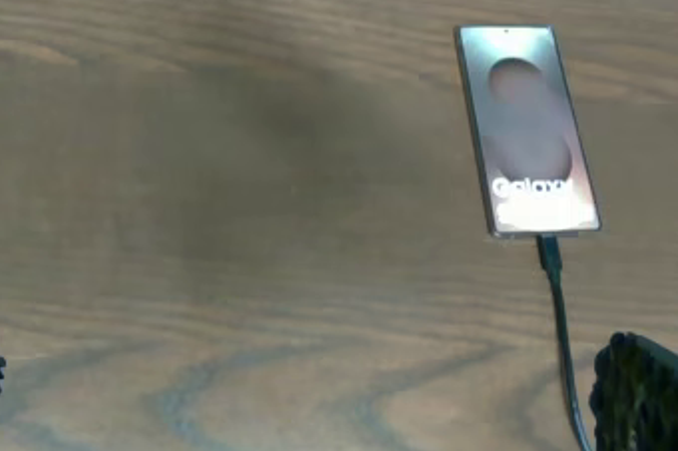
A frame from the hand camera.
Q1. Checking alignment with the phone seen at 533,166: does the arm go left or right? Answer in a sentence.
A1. That's right.

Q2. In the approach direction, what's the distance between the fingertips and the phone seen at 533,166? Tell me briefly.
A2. About 33.2 centimetres.

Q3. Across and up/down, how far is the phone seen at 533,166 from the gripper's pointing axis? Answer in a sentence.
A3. The gripper should go 16.6 centimetres to the right and 14.3 centimetres down.

